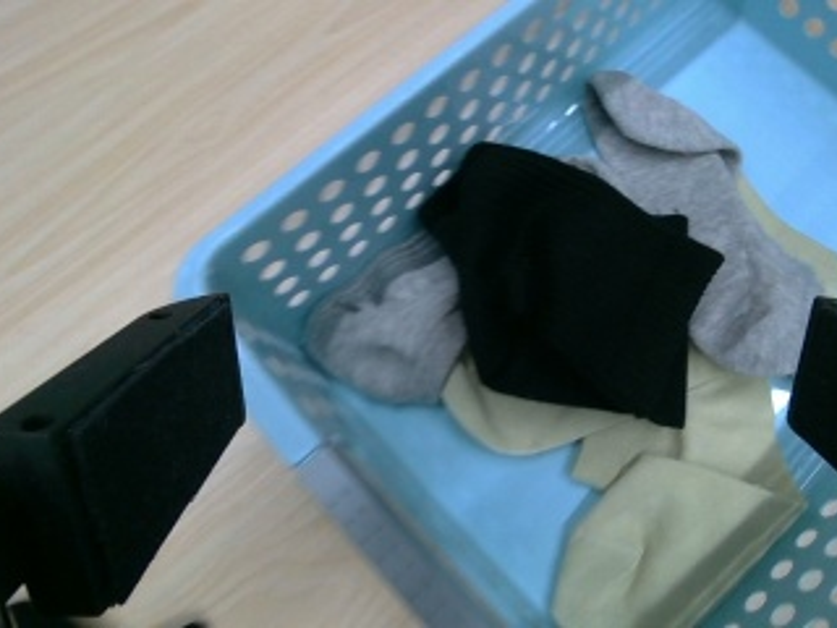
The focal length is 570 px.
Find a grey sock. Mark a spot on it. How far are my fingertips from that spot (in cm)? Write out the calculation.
Where the fingertips would meet: pixel (526, 324), depth ~ 11.2 cm
Grey sock: pixel (385, 328), depth ~ 21.3 cm
Forward = object depth - fingertip depth = 21.3 - 11.2 = 10.1 cm
Right of the fingertips ~ -4.4 cm
Down from the fingertips ~ 0.3 cm
Total distance = sqrt(forward**2 + right**2 + down**2) = sqrt(10.1**2 + (-4.4)**2 + 0.3**2) = 11.0 cm
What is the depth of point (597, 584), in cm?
21.2
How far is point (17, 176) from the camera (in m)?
0.249
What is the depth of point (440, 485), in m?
0.223
